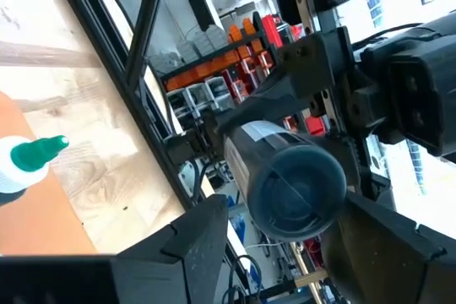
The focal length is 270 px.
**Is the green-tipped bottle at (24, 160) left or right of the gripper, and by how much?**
5.0 in to the left

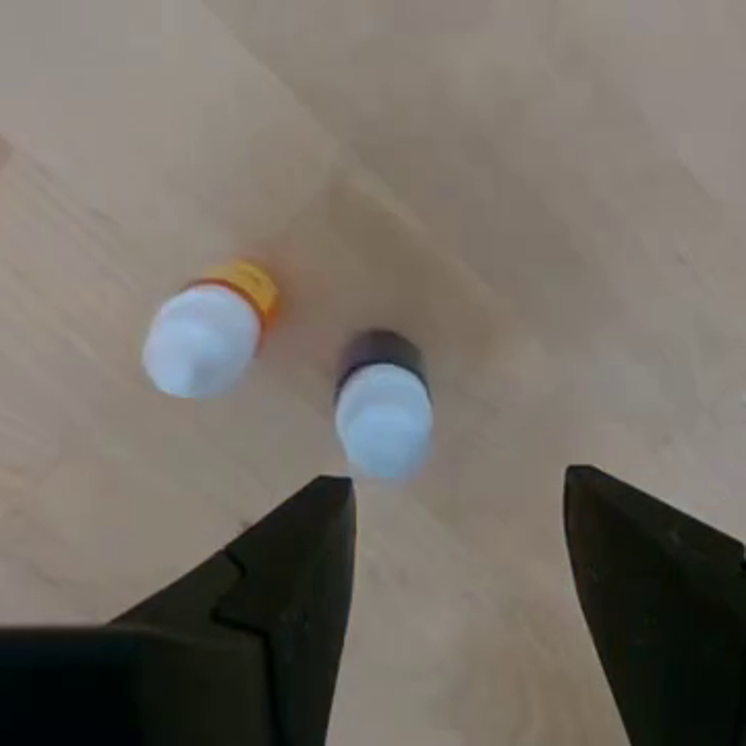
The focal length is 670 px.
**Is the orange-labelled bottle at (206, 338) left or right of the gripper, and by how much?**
1.6 in to the left

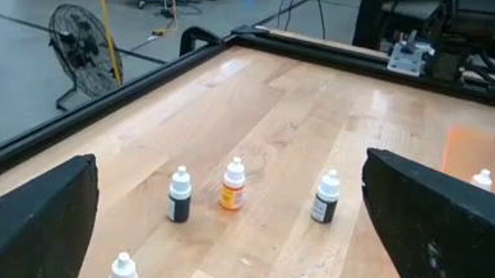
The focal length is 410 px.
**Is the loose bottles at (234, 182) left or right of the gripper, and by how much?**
1.1 in to the right

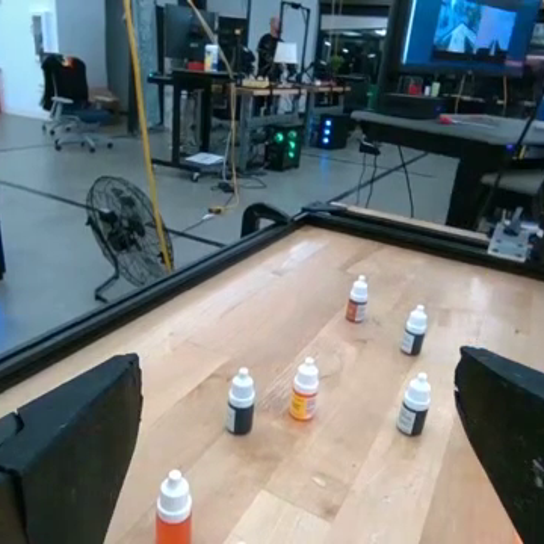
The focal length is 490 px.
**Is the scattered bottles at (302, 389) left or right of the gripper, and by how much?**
1.1 in to the right

